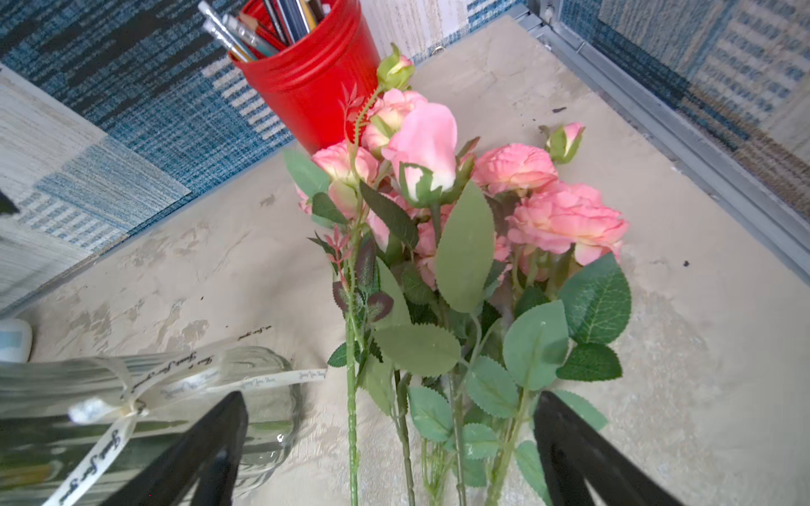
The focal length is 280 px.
**how far ahead along the gripper direction is the pink flowers located at (437, 148)
(in meters)**
0.130

**Please tell me if, in the camera image, the end effector must shift up or down to be aimed at the pink flowers located at (437, 148).**
up

**Find: distance between gripper tips and the vase located at (245, 430). (in meters)**
0.054

